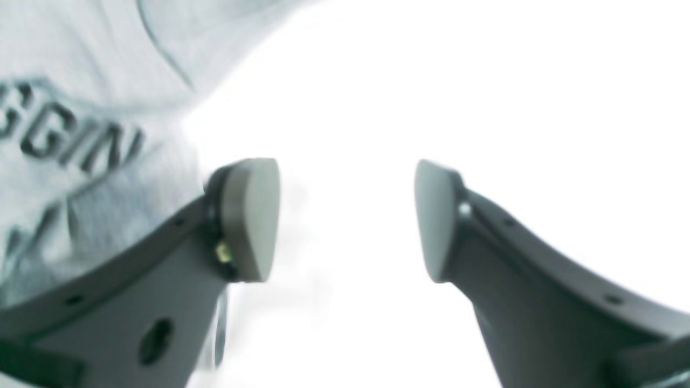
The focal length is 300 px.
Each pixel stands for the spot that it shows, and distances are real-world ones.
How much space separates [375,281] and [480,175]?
114 mm

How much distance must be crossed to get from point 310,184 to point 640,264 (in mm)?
265

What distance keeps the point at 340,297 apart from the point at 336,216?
5.7 centimetres

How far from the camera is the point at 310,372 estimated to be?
200mm

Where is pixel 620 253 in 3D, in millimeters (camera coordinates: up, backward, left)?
(-46, -228, -215)

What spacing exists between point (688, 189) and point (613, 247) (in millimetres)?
89

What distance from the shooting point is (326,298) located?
20.7 cm

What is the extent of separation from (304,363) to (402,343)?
6.9cm

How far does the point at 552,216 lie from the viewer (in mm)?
228

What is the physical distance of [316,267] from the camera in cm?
20.9

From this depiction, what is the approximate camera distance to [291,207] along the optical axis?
0.212 meters

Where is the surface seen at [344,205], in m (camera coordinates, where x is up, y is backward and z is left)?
(-0.008, -0.217, 0.001)

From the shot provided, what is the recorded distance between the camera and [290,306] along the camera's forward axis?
8.03 inches

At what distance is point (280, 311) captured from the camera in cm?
20.3

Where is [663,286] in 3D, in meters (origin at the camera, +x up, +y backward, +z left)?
(-0.073, -0.228, -0.250)

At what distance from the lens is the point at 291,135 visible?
0.724ft

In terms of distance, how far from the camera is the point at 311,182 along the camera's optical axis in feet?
0.711
